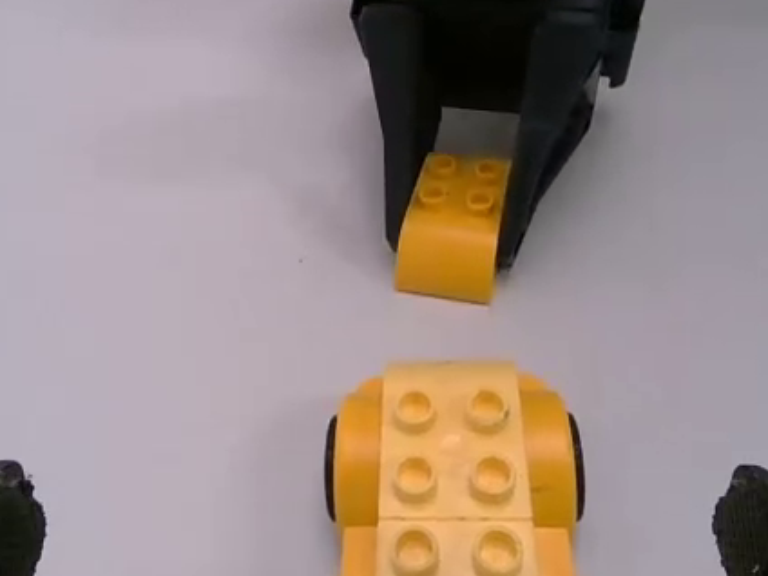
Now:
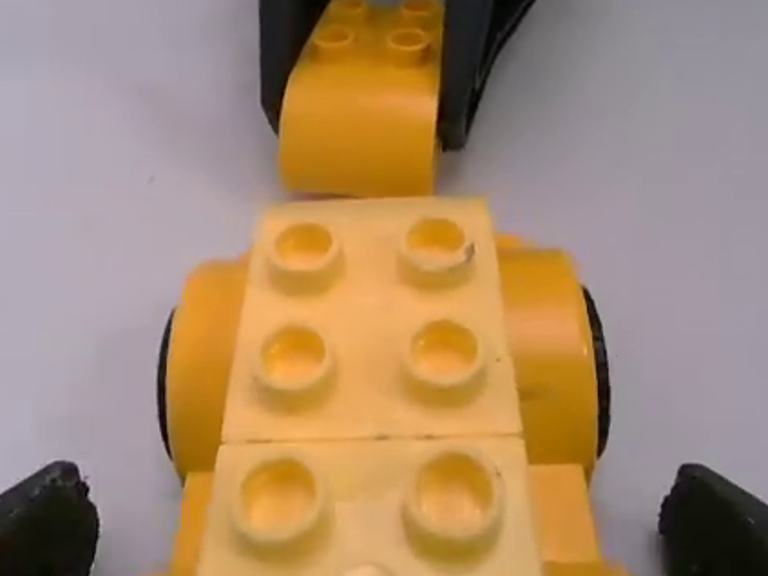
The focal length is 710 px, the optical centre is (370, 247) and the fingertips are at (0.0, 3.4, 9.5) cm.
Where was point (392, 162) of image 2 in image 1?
[466, 278]
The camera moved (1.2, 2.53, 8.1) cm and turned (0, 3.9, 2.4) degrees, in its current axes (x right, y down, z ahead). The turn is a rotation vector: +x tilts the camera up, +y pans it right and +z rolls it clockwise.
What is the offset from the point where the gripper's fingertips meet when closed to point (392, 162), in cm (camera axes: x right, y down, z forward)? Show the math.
Same point in image 1: (466, 278)
Lens distortion: small
Without the rotation = (466, 278) rotated by (0, -3.9, -2.4) degrees = (418, 275)
Disparity in y = 275 - 162 = 113 px
Pixels from centre = 275 - 247 = 28 px
Depth = (focal length · move down - pixels from centre · move ahead) / disparity = (710 · 2.53 - 28 · 8.1) / 113 = (1796.3 - 226.8) / 113 = 1569.5 / 113 = 13.9 cm
Right of the camera = (x - centre x) · depth / focal length = (392 - 370) · 13.9 / 710 = 0.4 cm
Down from the camera = (y - centre y) · depth / focal length = (162 - 247) · 13.9 / 710 = -1.7 cm
From the fingertips = (right, down, depth) - fingertips = (0.4, -1.7, 13.9) - (0.0, 3.4, 9.5) = (0.4, -5.1, 4.4) cm
If I closed now, would that point be between the fingertips? no
